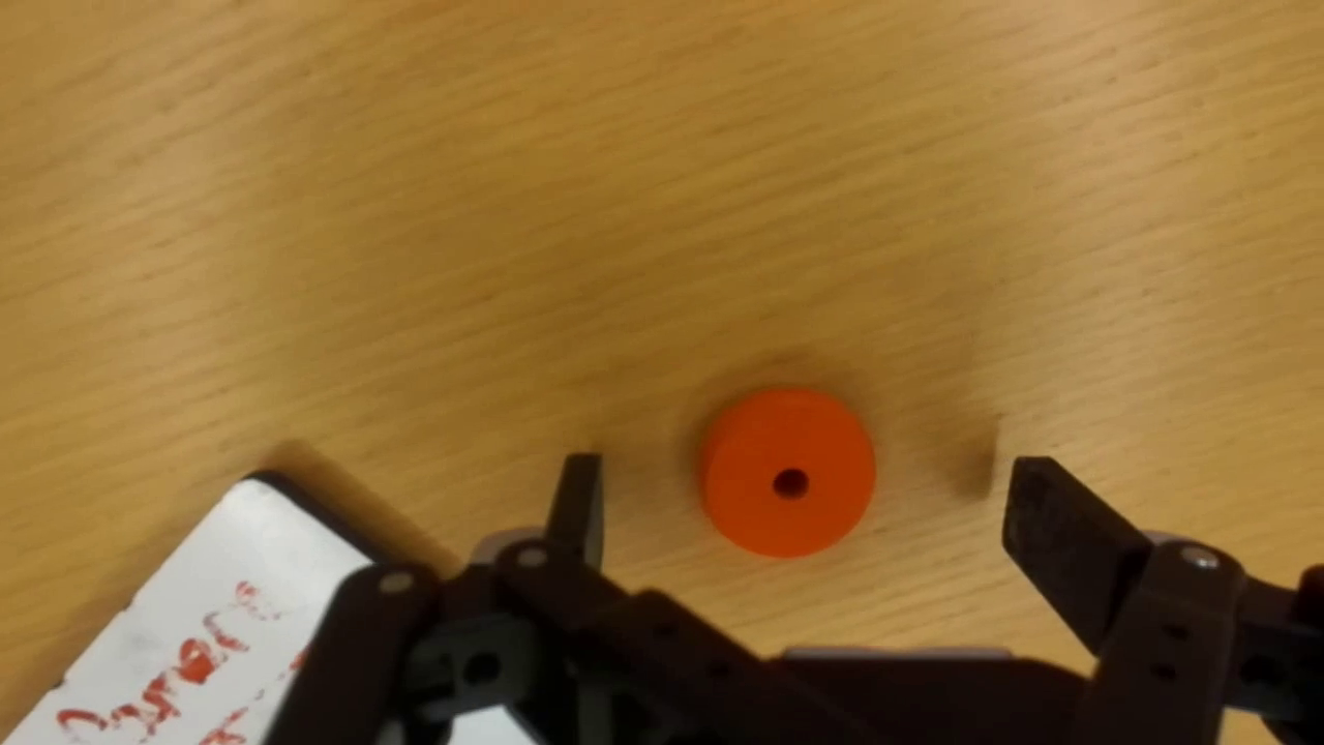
How much distance separates the camera from the orange block seen at 789,523 (cm)?
Answer: about 16.1 cm
Does the orange block seen at 789,523 measure wider than 9.1 cm across? (yes/no)
Answer: no
